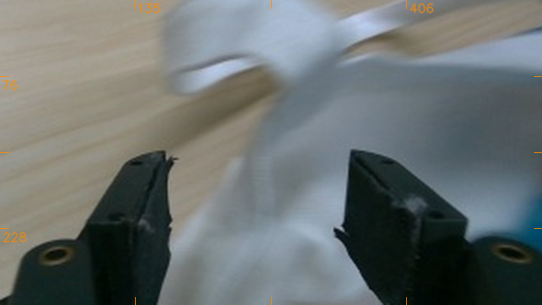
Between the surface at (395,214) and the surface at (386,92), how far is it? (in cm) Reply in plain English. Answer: The real-world distance between the surface at (386,92) and the surface at (395,214) is approximately 14.7 cm.
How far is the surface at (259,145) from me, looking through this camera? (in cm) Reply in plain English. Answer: The depth at the surface at (259,145) is 18.8 cm.
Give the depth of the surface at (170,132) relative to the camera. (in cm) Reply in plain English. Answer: In camera coordinates, the surface at (170,132) has a depth of 19.1 cm.
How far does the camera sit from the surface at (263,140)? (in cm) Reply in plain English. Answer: The depth at the surface at (263,140) is 19.0 cm.
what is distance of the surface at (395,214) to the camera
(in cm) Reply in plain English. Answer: From the look of it, the surface at (395,214) is 7.8 cm from the camera.
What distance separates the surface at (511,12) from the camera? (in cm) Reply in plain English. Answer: The photo places the surface at (511,12) at a depth of 42.0 cm.
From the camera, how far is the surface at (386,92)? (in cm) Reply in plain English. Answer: The surface at (386,92) lies at roughly 21.4 cm from the camera.
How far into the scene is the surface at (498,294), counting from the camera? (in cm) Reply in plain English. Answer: From the viewpoint of this photo, the surface at (498,294) is 6.1 cm away.
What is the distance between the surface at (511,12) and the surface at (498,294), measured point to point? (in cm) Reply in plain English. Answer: Straight-line distance, the surface at (511,12) to the surface at (498,294): 44.1 cm.
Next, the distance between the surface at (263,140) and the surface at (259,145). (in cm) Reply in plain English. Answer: Between the surface at (263,140) and the surface at (259,145), the distance is 0.4 cm.
